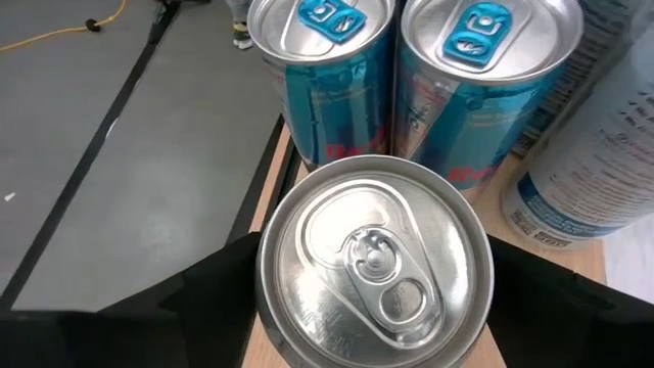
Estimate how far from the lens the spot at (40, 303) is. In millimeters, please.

Somewhere near 1175 millimeters.

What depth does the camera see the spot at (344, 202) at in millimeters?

About 88 millimeters from the camera.

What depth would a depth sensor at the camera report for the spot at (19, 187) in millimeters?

The depth is 1420 millimeters.

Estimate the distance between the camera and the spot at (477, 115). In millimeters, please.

About 103 millimeters.

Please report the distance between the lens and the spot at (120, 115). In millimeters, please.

I'd estimate 1529 millimeters.

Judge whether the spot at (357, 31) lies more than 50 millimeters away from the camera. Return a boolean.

True

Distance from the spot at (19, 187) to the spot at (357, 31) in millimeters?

The distance is about 1887 millimeters.

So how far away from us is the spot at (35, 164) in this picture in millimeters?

1467 millimeters.

